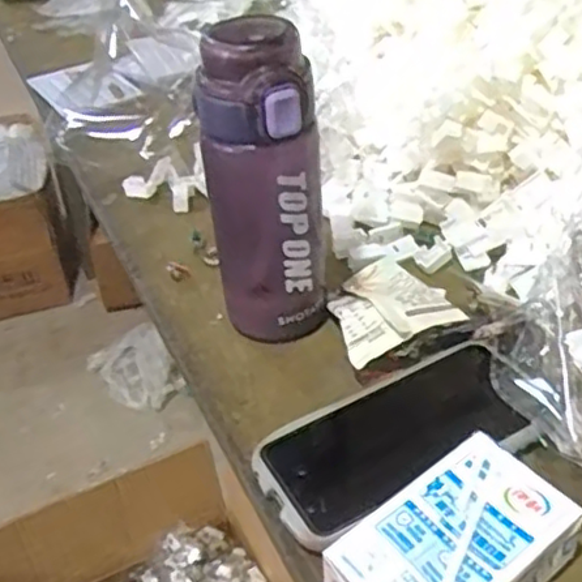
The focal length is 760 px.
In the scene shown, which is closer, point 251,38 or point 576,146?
point 251,38

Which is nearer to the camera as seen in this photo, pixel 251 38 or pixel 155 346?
pixel 251 38

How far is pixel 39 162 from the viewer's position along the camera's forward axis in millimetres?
1604

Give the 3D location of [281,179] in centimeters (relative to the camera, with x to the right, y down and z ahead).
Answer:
(-0.6, -6.4, 43.4)

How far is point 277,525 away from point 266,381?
10.8cm

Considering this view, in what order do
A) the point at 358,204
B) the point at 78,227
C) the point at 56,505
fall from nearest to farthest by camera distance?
the point at 358,204 → the point at 56,505 → the point at 78,227

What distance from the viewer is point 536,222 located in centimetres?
55.9

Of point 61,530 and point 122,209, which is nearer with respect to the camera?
point 122,209

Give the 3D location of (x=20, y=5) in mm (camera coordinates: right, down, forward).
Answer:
(-424, -446, 1172)

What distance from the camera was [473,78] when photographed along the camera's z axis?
0.585 meters

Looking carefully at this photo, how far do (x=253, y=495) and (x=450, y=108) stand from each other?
0.319 m

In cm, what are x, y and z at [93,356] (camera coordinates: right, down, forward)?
(-39.3, 13.1, 151.4)

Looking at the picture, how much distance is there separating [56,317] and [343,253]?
1.196 meters

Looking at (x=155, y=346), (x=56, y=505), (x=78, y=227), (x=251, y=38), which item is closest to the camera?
(x=251, y=38)

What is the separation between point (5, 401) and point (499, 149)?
1167 mm

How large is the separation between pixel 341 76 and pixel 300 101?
265 millimetres

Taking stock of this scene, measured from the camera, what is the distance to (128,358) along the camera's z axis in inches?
57.78

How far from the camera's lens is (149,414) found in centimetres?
142.8

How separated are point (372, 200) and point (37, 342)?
1.147m

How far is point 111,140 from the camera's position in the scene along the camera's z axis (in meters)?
0.622

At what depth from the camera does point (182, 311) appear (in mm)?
547

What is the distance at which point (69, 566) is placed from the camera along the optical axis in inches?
37.09

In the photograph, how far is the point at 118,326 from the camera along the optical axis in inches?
63.05
